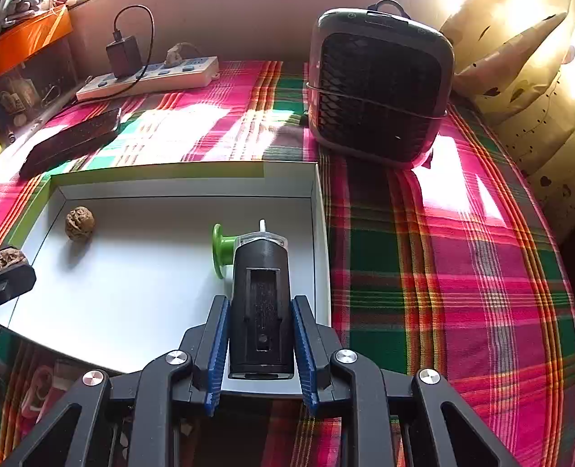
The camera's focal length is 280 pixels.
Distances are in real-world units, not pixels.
* **the spot at (351, 24) to the spot at (346, 377) dist:** 21.2 centimetres.
* **further back: the spot at (346, 377) or the spot at (247, 452):** The spot at (247, 452).
* **measured depth of the spot at (180, 294):** 16.2 centimetres.
* **the spot at (351, 24) depth:** 15.6 centimetres.
